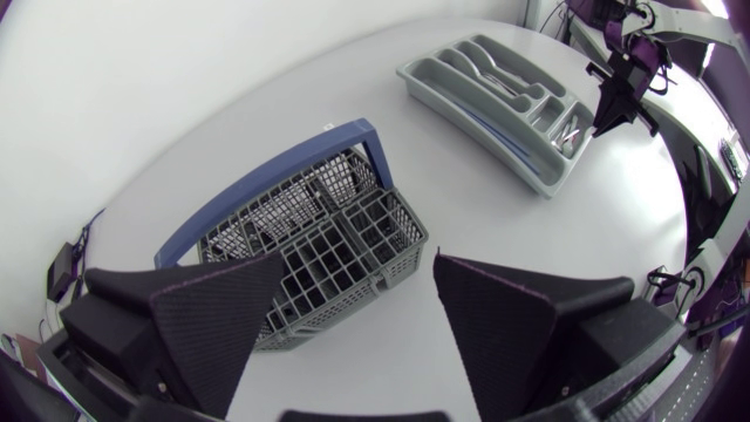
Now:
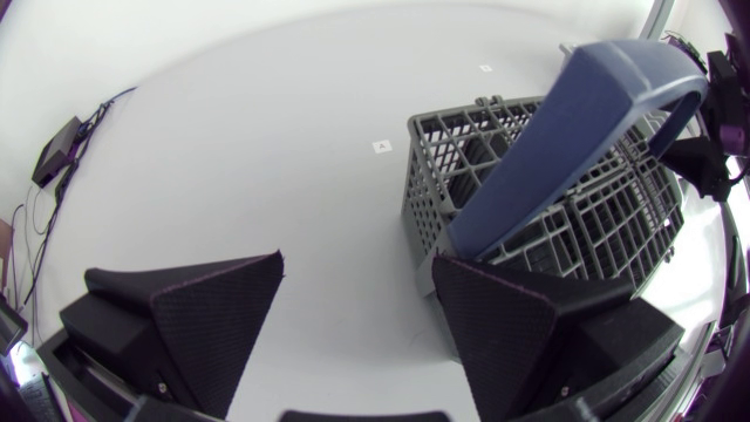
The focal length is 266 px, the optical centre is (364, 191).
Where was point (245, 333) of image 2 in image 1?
on the gripper
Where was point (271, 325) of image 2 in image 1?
hidden
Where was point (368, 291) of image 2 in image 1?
hidden
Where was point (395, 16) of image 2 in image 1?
[263, 98]
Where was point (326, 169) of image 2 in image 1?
hidden
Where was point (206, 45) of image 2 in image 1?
[141, 165]
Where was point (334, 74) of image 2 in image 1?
[221, 178]
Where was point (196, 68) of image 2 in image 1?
[140, 188]
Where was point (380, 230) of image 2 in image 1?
hidden
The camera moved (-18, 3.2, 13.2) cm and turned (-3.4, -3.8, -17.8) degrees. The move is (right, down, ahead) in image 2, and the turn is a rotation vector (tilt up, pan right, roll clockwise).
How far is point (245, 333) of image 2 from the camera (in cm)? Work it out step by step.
Same point in image 1: it moves with the camera, so can't triangulate
Estimated depth ≈ 7.3 cm
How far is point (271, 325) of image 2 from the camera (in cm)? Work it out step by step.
Same point in image 1: hidden, so can't triangulate
Estimated depth ≈ 19.5 cm
